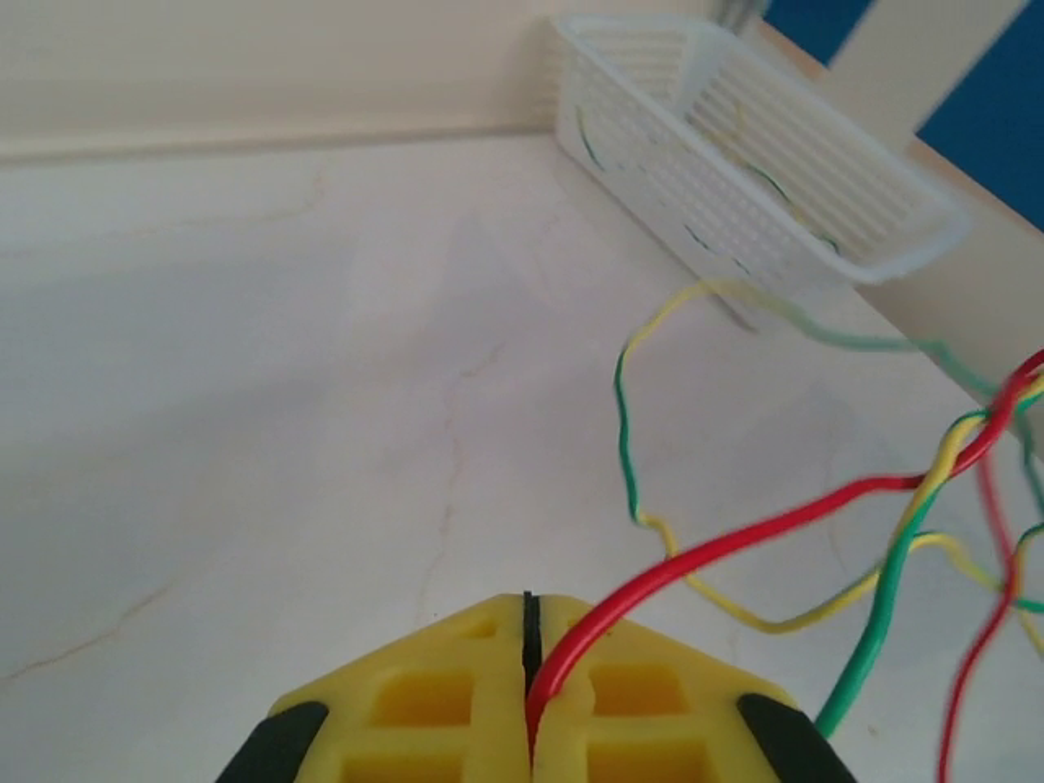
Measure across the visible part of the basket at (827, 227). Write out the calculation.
Actual size ≈ 31.1 cm
Edges: (562, 37), (884, 279)
Size in the image = sqrt((884 - 562)^2 + (279 - 37)^2) = 403 px
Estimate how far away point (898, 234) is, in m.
0.595
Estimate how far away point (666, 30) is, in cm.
63.2
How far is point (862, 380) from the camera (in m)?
0.537
